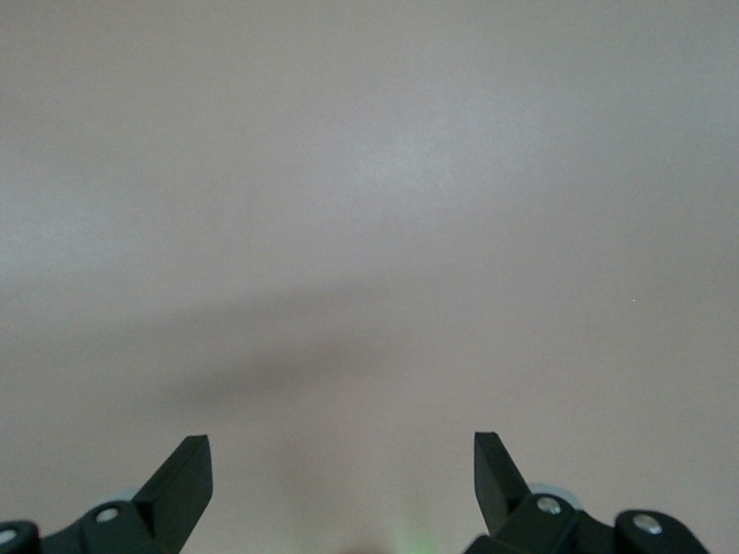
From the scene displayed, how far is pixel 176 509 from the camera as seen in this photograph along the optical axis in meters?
0.124

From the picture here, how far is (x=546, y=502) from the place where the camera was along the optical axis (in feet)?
0.344

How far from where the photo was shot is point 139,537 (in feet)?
0.300

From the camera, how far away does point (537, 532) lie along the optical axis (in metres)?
0.093

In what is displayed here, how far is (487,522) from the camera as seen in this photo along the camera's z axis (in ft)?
0.423

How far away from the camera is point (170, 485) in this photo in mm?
121

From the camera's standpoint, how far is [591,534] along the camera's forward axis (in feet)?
0.332

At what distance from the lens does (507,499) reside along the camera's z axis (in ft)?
0.371
